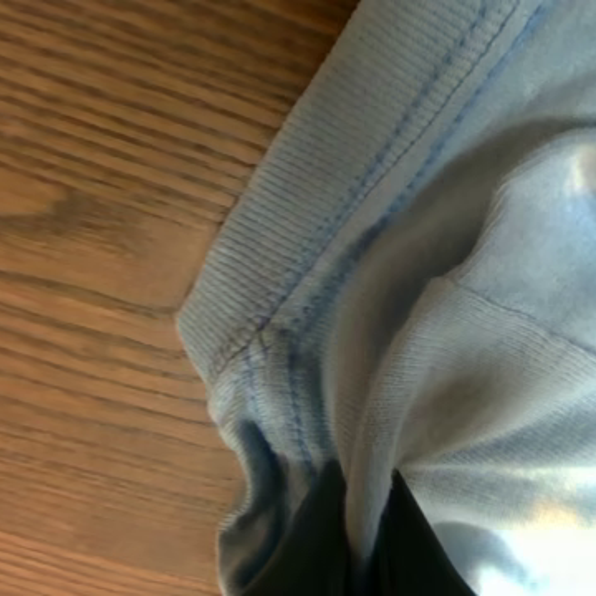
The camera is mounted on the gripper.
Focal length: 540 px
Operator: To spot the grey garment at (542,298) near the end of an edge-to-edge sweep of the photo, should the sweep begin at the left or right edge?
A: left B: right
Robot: A: left
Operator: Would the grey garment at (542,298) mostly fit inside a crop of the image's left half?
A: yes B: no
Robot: B: no
